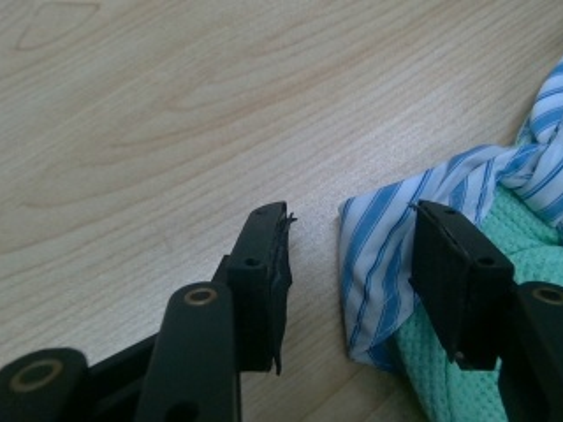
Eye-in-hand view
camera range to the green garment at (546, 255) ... 10.1cm
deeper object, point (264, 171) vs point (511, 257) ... point (264, 171)
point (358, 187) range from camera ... 12.1cm
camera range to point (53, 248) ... 11.9cm
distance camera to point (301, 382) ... 10.8cm
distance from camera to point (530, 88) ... 12.8cm
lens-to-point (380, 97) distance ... 12.9cm
